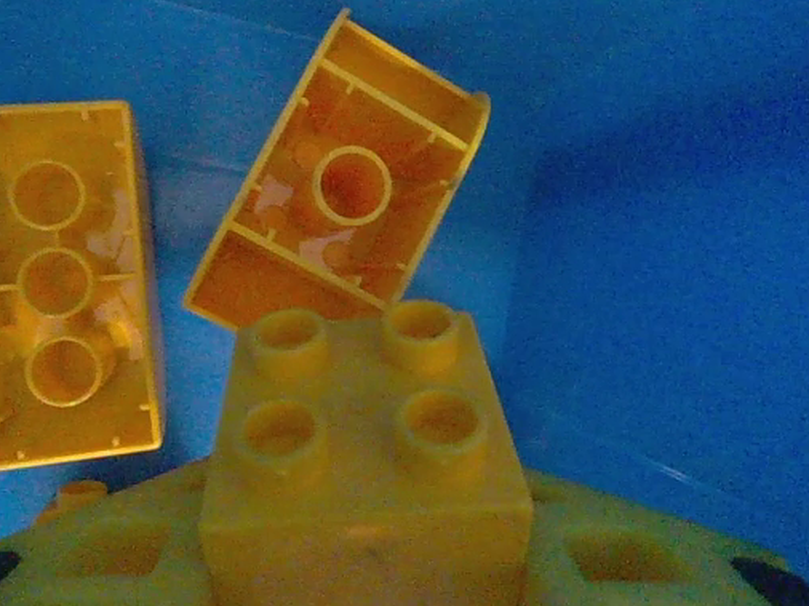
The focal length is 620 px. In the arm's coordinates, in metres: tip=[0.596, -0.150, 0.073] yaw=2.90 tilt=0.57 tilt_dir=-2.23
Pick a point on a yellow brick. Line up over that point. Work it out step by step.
Yellow brick: at (365, 486)
Spot straight below the gripper: (371, 491)
Offset right in the picture: about -0.008 m
Offset up in the picture: about 0.010 m
Picture right, in the arm's axes = (cos(yaw), sin(yaw)) = (cos(2.90), sin(2.90)) = (-0.971, 0.239)
Picture up, in the arm's axes = (-sin(yaw), cos(yaw)) = (-0.239, -0.971)
Move = offset right * picture right + offset up * picture up = -0.008 * (-0.971, 0.239) + 0.010 * (-0.239, -0.971) = (0.005, -0.012) m
Goal = tip + move = (0.596, -0.150) + (0.005, -0.012) = (0.601, -0.162) m
Distance to move = sqrt(0.005^2 + (-0.012)^2) = 0.013 m
Already lined up (within 0.02 m)? 0.013 < 0.02, so yes
